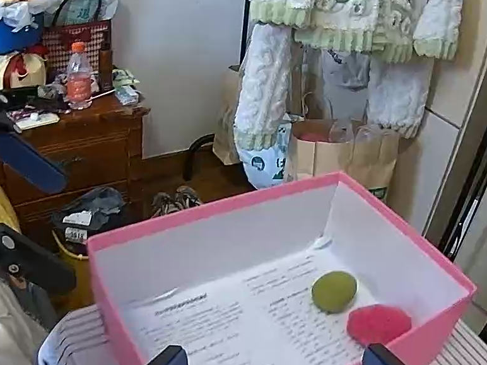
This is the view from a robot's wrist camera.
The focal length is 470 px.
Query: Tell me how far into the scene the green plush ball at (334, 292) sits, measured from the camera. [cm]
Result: Depth: 49 cm.
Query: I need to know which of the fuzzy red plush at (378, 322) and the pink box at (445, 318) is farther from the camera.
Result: I think the fuzzy red plush.
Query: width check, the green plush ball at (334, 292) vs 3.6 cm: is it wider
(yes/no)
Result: yes
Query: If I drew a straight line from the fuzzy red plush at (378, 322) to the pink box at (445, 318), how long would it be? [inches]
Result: I'd say 3 in.
